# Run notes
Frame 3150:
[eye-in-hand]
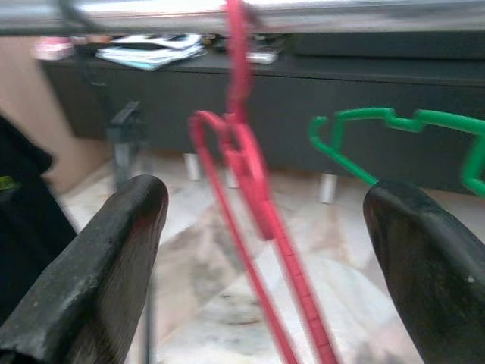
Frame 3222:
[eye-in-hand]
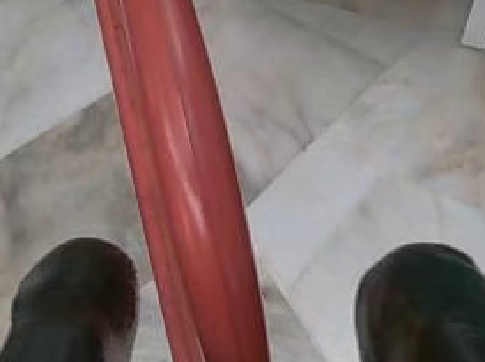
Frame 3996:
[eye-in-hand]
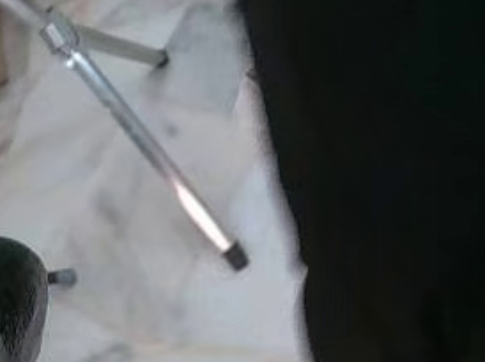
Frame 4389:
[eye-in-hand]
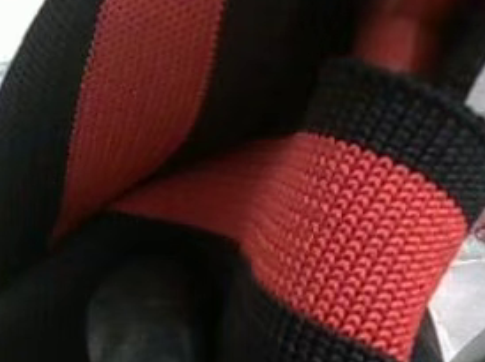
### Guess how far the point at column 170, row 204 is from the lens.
about 0.079 meters

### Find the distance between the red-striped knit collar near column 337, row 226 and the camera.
about 0.061 meters

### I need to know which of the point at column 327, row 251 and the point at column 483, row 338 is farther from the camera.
the point at column 483, row 338

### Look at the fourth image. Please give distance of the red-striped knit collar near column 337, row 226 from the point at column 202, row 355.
about 0.016 meters

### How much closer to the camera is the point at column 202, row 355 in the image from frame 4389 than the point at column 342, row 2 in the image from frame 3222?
1.084 meters

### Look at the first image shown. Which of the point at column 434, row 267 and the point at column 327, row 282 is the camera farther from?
the point at column 327, row 282

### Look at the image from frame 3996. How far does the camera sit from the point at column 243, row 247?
about 0.911 meters

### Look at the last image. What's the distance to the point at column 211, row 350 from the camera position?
about 0.061 meters

